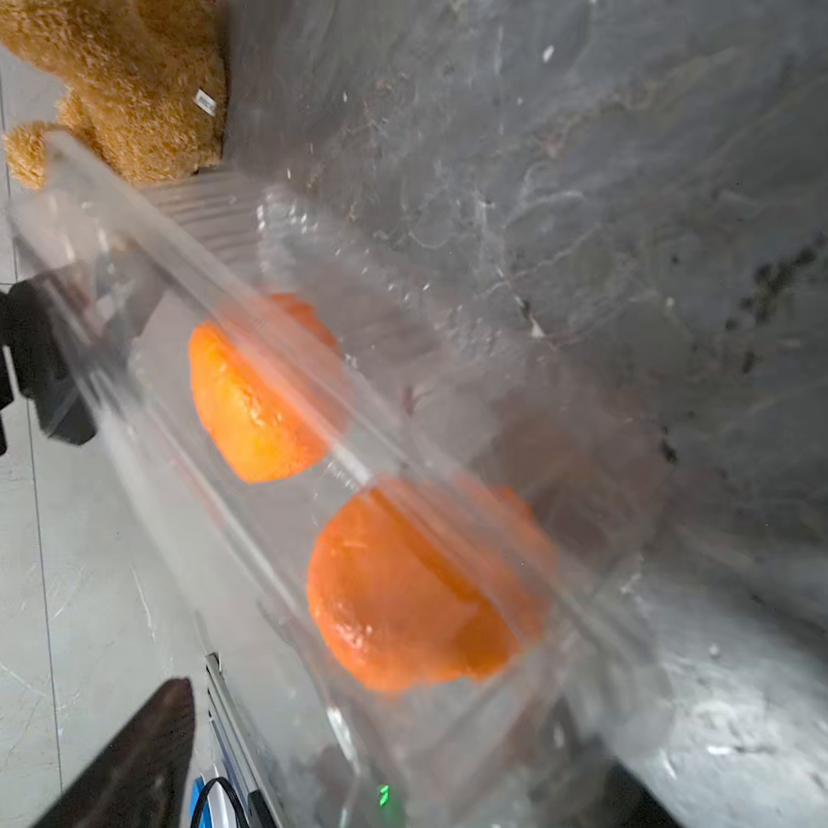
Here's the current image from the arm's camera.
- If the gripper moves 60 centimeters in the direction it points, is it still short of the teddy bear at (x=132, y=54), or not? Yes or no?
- no
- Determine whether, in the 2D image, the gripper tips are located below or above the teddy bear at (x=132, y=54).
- below
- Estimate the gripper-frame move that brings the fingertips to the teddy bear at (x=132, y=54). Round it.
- left: 0.15 meters, up: 0.15 meters, forward: 0.32 meters
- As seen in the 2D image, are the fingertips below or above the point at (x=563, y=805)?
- above
